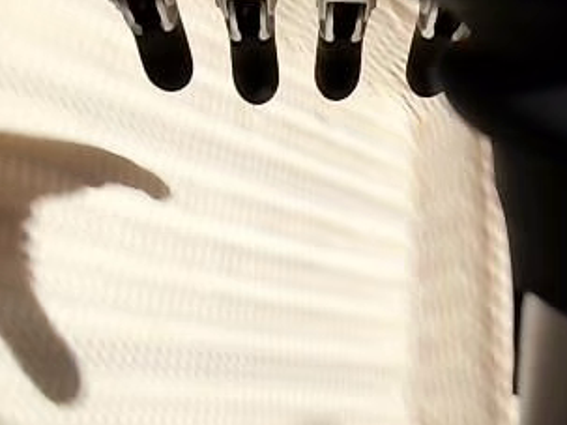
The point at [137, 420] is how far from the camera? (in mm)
212 mm

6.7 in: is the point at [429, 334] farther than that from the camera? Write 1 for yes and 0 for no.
1

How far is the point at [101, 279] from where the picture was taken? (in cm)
22 cm

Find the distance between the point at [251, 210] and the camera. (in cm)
27 cm

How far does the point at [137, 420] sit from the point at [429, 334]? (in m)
0.17 m

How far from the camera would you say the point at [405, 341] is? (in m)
0.31 m

